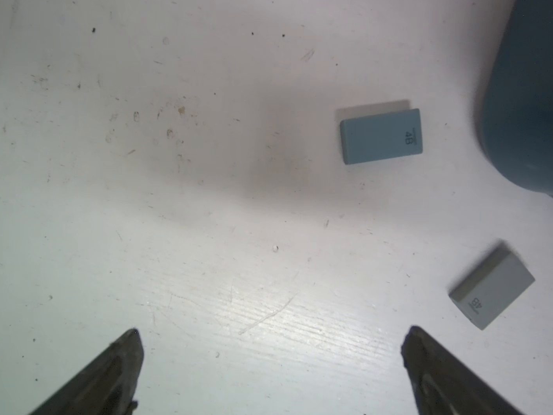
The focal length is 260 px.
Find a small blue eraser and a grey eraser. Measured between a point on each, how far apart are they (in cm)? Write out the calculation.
Small blue eraser: at (384, 135), depth ≈ 15.2 cm
Grey eraser: at (499, 279), depth ≈ 16.1 cm
Offset across the image ≈ 10.9 cm
Depth offset = 16.1 − 15.2 = 0.9 cm
Distance = √(offset across the image² + depth offset²) = √(10.9² + 0.9²) = 10.9 cm
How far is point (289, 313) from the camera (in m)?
0.17
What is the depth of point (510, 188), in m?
0.17
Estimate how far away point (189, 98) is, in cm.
15.8
